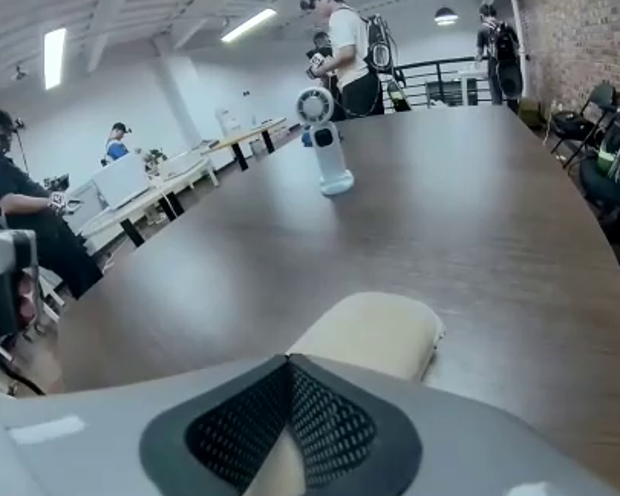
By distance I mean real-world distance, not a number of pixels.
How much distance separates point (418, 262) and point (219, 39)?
5.69m

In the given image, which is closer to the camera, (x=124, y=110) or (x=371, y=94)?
(x=371, y=94)

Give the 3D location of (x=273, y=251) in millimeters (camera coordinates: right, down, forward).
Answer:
(-50, 5, 314)

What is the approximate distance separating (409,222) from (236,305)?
0.759ft

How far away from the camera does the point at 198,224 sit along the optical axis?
0.47m

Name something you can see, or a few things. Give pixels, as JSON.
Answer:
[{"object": "case", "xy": [372, 332]}]

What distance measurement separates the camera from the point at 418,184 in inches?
13.69

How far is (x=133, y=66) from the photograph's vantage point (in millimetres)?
2624

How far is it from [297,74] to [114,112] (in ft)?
15.21

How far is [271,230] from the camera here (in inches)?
14.19

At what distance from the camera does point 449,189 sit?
1.034ft

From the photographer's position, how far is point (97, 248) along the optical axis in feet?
9.57

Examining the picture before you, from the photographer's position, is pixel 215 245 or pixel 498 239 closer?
pixel 498 239

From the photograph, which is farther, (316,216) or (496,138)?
(496,138)

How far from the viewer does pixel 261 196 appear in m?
0.49

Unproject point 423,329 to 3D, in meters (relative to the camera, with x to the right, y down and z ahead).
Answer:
(0.078, 0.056, 0.148)

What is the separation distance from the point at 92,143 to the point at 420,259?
14.450ft

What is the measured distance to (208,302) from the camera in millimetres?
267
